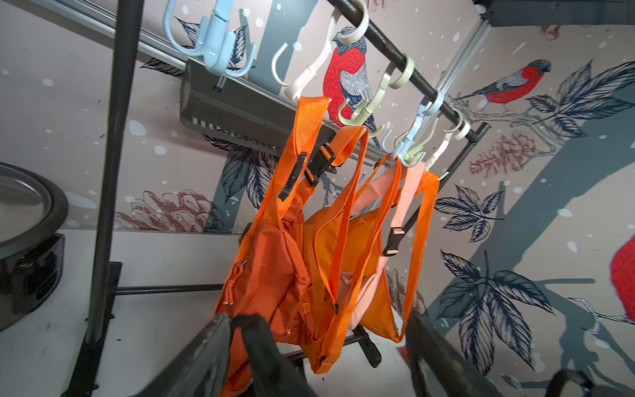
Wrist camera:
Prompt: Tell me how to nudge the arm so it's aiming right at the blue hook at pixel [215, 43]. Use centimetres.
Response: Left by 9.4 cm, then up by 11.2 cm.

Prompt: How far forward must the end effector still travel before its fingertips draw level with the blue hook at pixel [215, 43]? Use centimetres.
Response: 18.4 cm.

